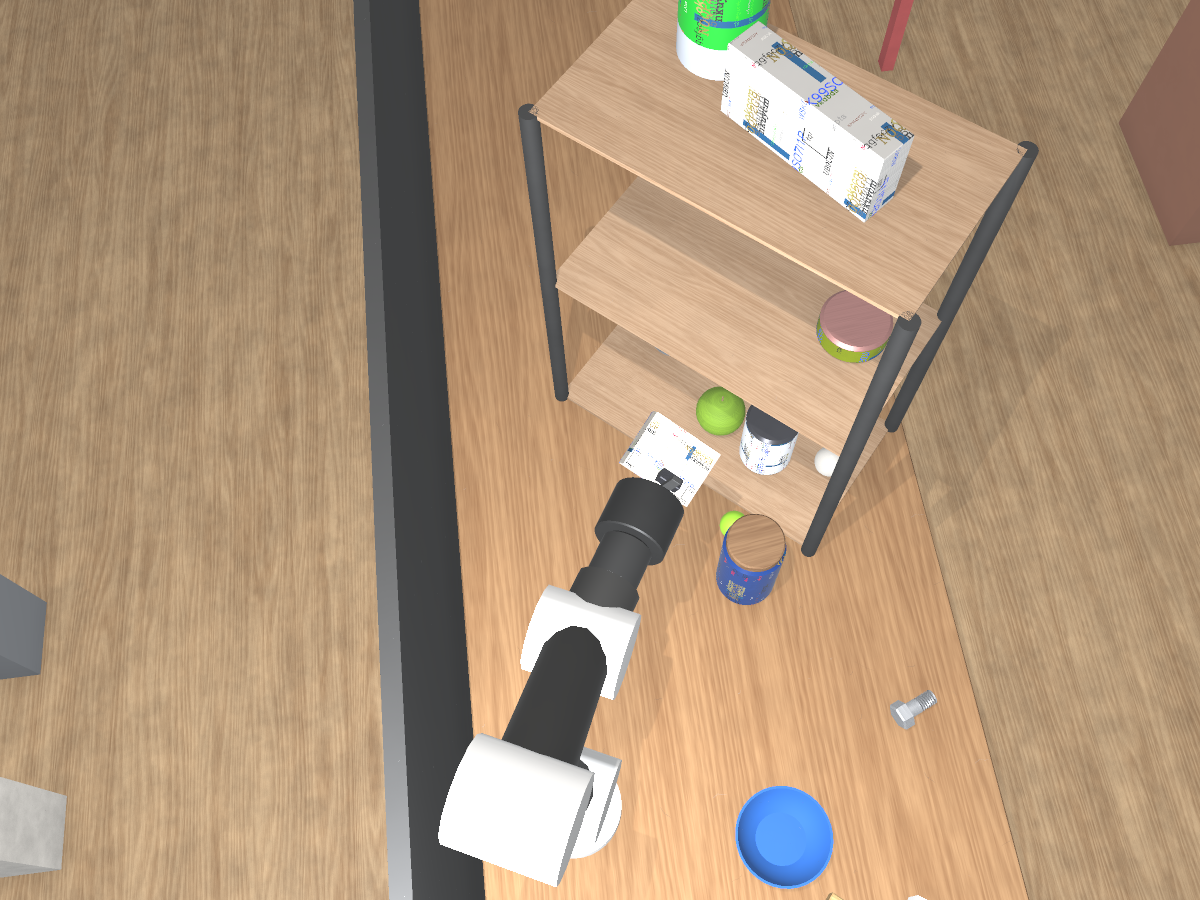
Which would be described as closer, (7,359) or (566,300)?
(566,300)

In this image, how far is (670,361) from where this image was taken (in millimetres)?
1643

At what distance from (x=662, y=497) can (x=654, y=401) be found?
447 mm

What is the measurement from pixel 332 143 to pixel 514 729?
2.141m

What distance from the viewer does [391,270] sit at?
1.284m

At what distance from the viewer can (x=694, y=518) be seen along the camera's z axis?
1.543 meters

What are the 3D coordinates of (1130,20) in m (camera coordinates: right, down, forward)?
(1.371, -1.110, 2.844)

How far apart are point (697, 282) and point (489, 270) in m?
0.483

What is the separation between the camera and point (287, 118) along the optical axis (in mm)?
2774

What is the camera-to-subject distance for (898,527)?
1530 millimetres

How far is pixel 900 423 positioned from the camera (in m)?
1.573

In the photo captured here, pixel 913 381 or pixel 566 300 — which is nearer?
pixel 913 381

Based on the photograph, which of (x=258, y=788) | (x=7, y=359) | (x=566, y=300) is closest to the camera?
(x=566, y=300)

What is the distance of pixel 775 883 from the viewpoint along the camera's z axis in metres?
1.311

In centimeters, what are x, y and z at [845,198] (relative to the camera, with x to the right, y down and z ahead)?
(22.6, -23.2, 101.5)

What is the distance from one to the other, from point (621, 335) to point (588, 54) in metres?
0.598

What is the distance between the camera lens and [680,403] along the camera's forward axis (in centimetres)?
161.3
